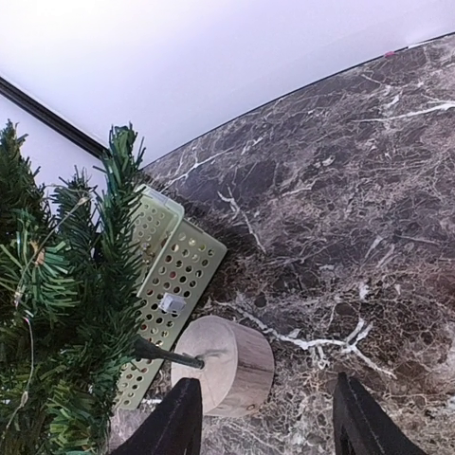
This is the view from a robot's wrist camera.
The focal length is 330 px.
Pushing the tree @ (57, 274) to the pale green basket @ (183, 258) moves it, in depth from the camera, farther
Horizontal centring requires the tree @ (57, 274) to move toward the right.
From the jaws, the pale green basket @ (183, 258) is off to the left as seen in the photo.
